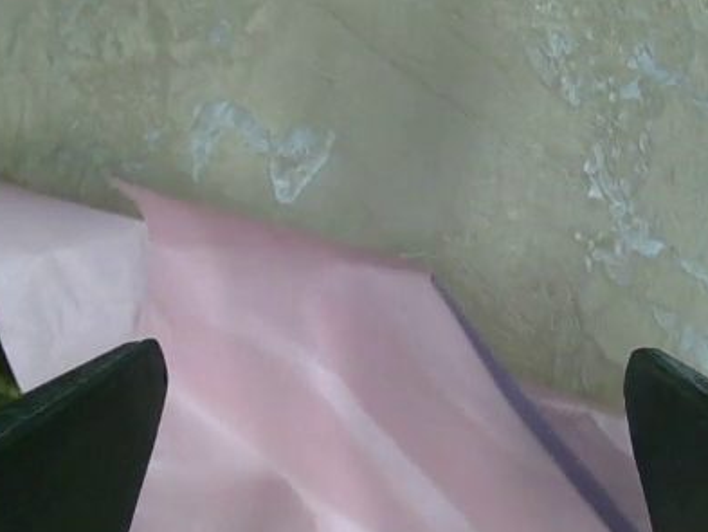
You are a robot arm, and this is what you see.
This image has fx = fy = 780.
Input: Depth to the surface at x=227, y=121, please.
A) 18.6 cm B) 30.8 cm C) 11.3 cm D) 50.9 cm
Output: B
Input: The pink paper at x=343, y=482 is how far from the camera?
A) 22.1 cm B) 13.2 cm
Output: A
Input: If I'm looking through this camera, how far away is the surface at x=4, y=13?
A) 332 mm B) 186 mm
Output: A
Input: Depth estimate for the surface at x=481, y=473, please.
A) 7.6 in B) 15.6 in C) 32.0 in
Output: A
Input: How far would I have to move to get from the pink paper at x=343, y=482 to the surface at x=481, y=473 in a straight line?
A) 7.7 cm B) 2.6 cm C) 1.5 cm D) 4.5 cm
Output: D
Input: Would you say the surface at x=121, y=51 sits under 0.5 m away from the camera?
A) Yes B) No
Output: A
